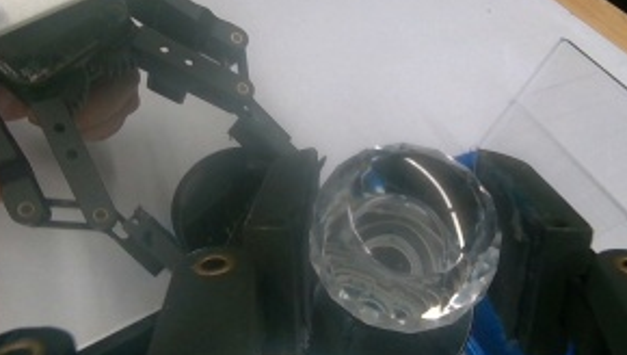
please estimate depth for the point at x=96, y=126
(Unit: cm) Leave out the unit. 23.1
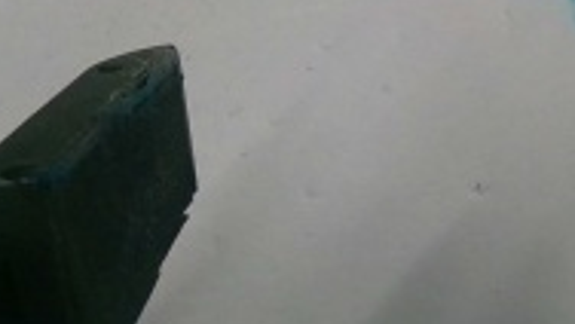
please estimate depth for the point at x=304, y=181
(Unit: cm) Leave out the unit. 14.8
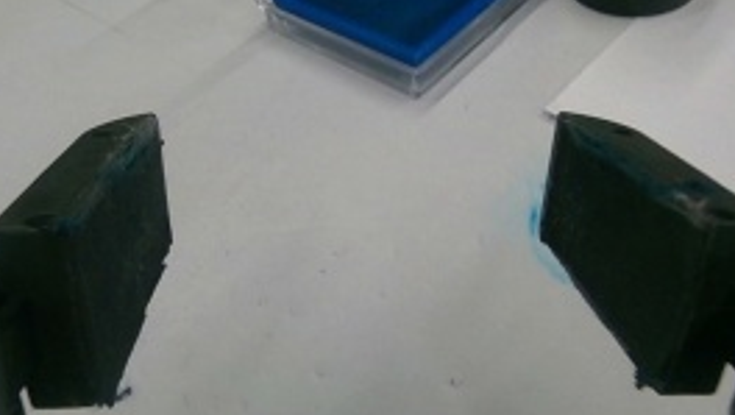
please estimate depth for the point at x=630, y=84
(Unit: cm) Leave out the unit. 22.6
